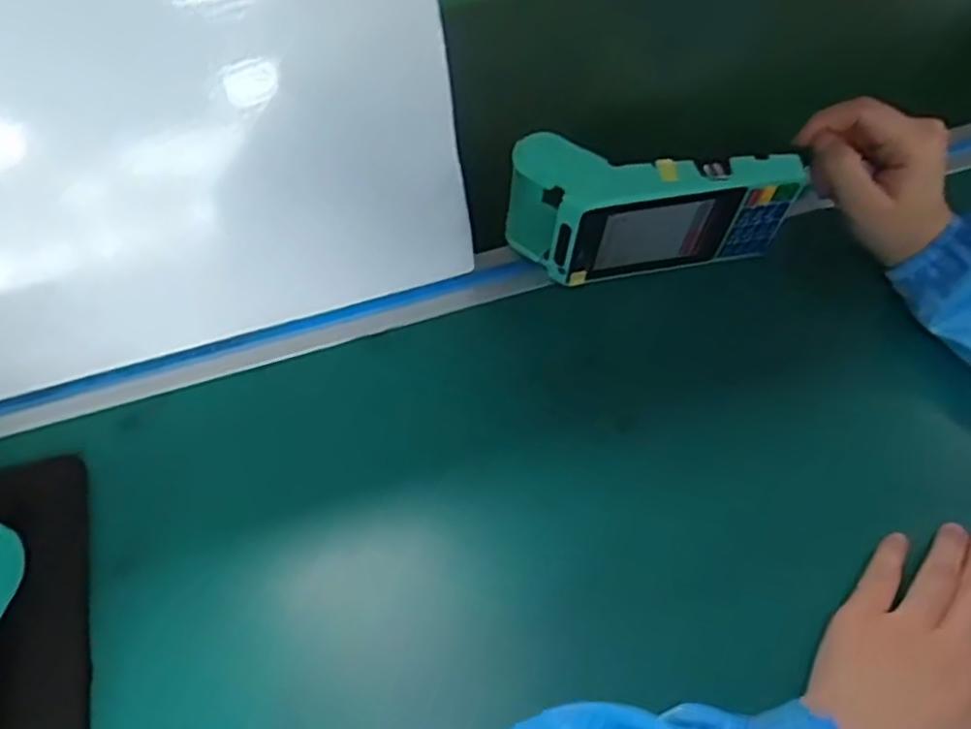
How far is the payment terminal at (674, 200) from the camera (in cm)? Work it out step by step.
Endpoints: (512, 158), (808, 187)
Physical size ≈ 18.0 cm
Size in the image = √((808 - 512)² + (187 - 158)²) = 297 px
Focal length ≈ 740 px
Depth = focal length · physical size / size in the image = 740 · 18.0 / 297 = 44.8 cm
